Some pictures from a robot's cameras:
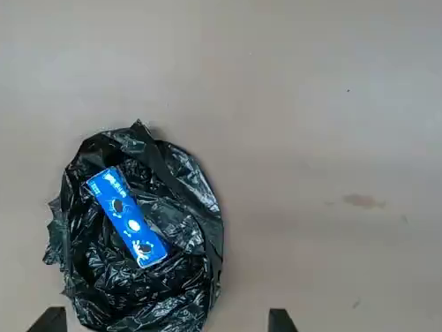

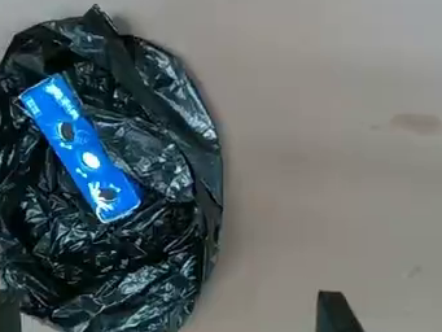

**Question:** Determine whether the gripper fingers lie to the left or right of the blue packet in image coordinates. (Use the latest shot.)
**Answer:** Right.

